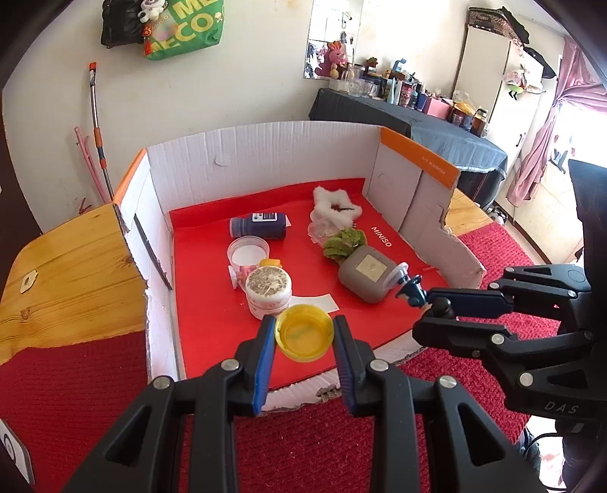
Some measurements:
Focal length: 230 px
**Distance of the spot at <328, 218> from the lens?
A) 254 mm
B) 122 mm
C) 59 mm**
A) 254 mm

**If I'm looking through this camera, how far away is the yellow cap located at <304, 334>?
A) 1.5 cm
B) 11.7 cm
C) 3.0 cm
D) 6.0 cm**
B) 11.7 cm

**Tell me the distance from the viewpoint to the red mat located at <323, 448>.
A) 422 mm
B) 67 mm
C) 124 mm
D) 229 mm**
C) 124 mm

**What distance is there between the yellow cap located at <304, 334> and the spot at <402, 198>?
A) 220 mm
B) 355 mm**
A) 220 mm

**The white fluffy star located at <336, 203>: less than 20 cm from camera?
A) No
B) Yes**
A) No

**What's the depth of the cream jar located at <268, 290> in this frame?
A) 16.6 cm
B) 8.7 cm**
A) 16.6 cm

